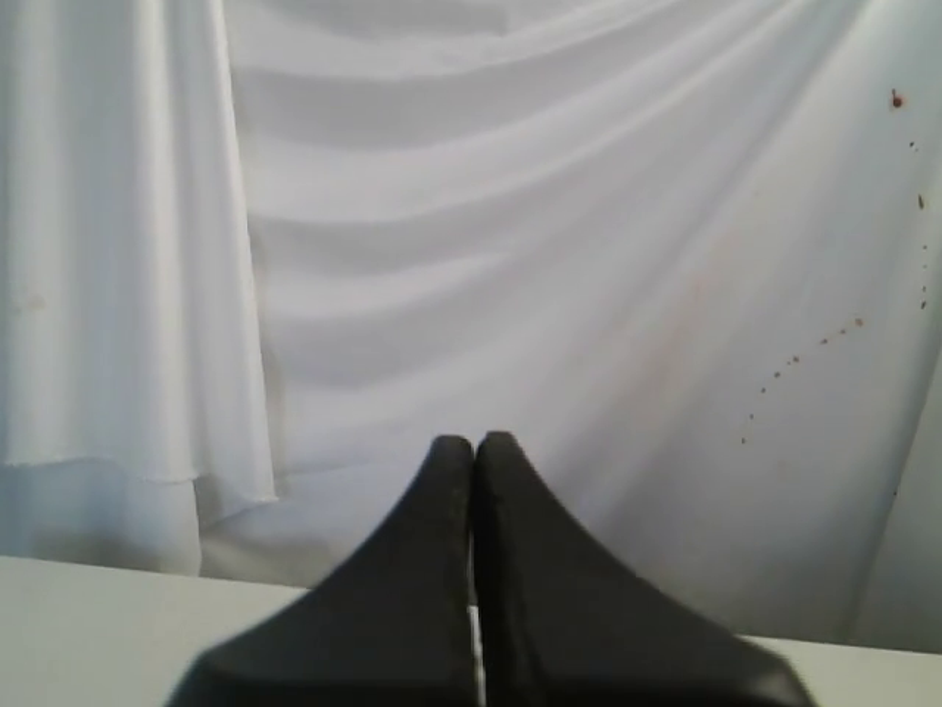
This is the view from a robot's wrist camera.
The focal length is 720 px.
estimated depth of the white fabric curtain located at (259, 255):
819 mm
